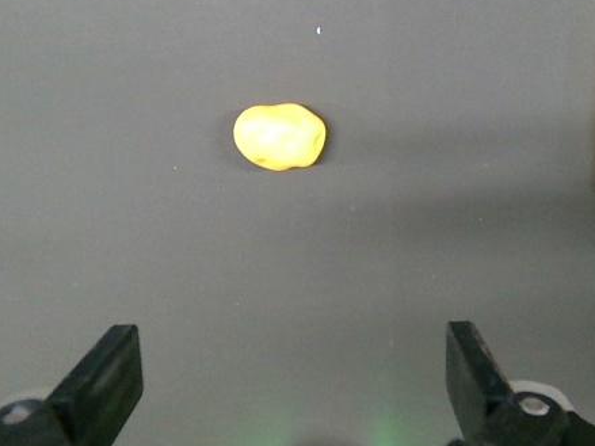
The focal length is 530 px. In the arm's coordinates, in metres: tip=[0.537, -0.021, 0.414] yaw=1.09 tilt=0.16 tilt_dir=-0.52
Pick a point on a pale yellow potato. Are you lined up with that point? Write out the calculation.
Pale yellow potato: at (279, 138)
Where the gripper would land: (320, 126)
Error right in the picture ≈ -0.040 m
Error up in the picture ≈ -0.008 m
Picture right, in the arm's axes = (cos(yaw), sin(yaw)) = (cos(1.09), sin(1.09)) = (0.462, 0.887)
Picture up, in the arm's axes = (-sin(yaw), cos(yaw)) = (-0.887, 0.462)
Move = error right * picture right + error up * picture up = -0.040 * (0.462, 0.887) + (-0.008) * (-0.887, 0.462) = (-0.011, -0.039) m
Target = tip + move = (0.537, -0.021) + (-0.011, -0.039) = (0.526, -0.060) m
Distance to move = sqrt((-0.011)^2 + (-0.039)^2) = 0.041 m
Lined up (within 0.02 m)? 0.041 >= 0.02, so no
